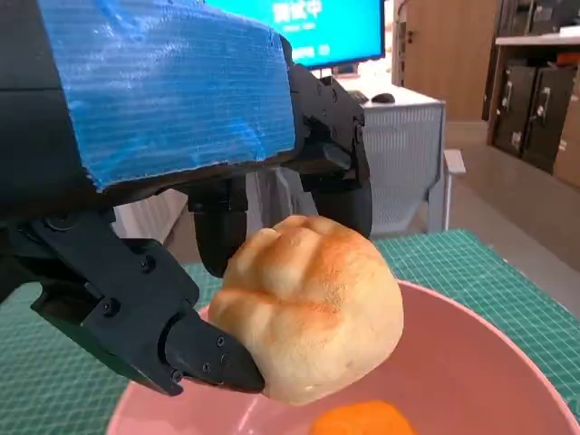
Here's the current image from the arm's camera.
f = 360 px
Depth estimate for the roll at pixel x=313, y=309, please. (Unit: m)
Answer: 0.112 metres
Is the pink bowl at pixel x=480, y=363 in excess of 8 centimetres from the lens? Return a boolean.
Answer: true
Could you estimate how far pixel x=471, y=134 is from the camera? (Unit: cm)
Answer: 336.4 centimetres
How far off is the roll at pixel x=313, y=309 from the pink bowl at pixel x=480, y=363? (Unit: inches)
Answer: 4.9 inches
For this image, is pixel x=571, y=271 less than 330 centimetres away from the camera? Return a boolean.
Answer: true
